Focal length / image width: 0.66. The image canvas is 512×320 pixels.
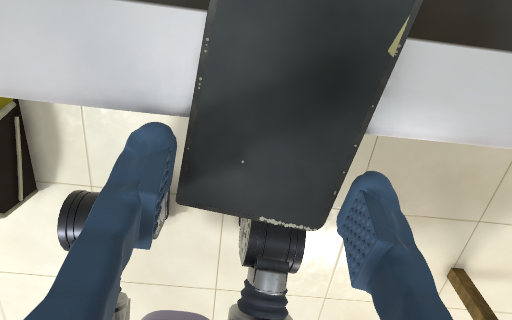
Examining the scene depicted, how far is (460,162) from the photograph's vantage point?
97.6cm

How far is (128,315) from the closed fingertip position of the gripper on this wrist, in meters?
0.71

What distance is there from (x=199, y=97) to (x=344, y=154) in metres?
0.06

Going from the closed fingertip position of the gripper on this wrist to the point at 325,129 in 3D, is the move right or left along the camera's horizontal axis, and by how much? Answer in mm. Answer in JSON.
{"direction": "right", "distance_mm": 22}

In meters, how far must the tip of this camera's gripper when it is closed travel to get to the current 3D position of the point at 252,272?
0.57

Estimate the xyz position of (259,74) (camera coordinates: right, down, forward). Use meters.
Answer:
(0.001, -0.028, 0.110)

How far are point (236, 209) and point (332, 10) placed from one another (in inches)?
3.10

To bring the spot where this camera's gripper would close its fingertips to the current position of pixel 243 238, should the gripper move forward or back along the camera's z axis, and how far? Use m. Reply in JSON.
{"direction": "forward", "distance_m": 0.609}

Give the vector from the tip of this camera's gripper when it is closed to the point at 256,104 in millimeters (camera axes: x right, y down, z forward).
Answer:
(-2, -27, -21)

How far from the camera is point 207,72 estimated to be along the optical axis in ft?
0.36

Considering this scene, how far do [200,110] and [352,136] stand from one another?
0.05 m

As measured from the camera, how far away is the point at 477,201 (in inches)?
40.93

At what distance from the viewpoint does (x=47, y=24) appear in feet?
0.34

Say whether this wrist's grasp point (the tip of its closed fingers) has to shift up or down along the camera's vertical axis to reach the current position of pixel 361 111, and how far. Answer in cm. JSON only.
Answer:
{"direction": "up", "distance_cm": 2.5}

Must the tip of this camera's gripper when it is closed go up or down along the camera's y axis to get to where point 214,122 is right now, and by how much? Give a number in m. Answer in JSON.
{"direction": "up", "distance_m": 0.021}

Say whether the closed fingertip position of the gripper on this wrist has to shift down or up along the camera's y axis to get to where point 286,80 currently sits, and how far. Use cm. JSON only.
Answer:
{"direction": "up", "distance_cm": 3.4}

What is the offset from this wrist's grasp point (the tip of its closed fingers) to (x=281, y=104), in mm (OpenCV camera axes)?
(6, -27, -21)

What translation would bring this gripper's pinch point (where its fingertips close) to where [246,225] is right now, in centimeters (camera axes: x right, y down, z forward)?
(-2.3, 13.2, 59.4)

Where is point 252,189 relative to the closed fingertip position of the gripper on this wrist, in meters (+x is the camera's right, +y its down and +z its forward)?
(-0.004, 0.003, -0.004)

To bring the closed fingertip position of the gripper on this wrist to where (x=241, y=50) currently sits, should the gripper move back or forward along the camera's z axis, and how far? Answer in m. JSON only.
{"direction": "back", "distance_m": 0.029}
